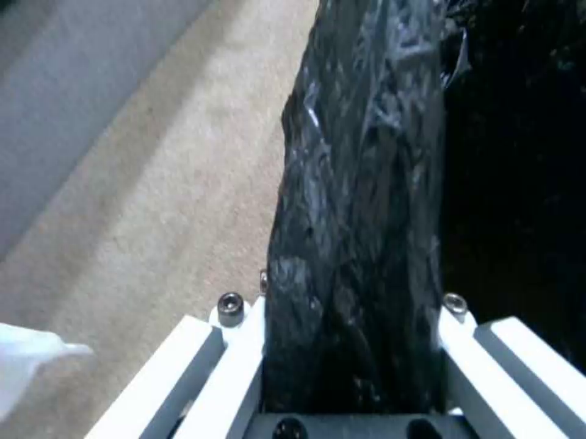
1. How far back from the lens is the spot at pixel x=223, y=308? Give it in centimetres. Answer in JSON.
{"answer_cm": 9.4}
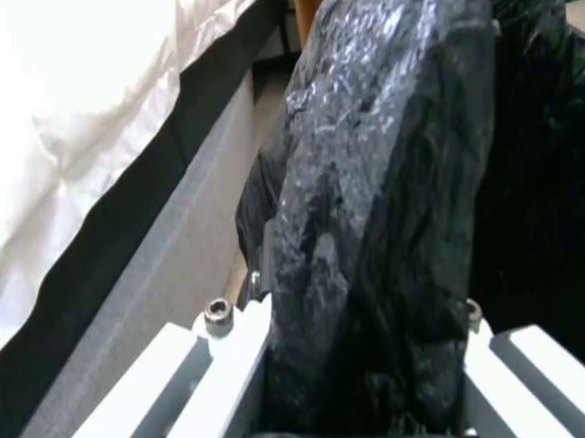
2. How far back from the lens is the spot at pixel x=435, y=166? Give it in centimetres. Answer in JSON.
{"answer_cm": 6.1}
